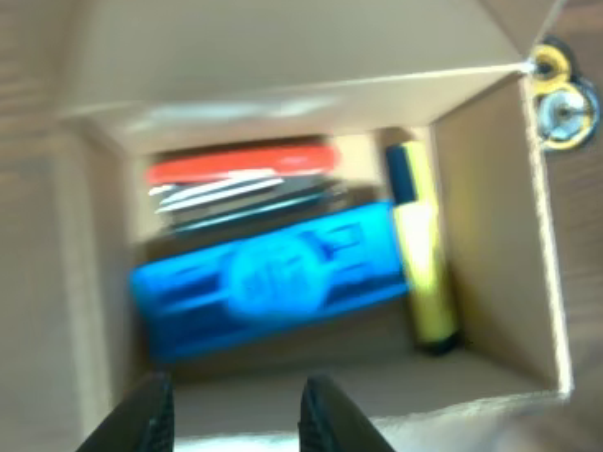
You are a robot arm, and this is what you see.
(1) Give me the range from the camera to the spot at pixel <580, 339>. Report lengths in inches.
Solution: Measured from the camera, the spot at pixel <580, 339> is 13.2 in away.
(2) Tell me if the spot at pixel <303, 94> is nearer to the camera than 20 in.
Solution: yes
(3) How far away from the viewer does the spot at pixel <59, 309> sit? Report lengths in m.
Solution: The distance between the lens and the spot at pixel <59, 309> is 0.295 m.
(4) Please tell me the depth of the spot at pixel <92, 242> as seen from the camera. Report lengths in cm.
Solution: The spot at pixel <92, 242> has a depth from the camera of 21.2 cm.
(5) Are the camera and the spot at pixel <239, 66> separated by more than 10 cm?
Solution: yes
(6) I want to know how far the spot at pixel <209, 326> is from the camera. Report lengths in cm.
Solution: The spot at pixel <209, 326> sits 28.6 cm from the camera.
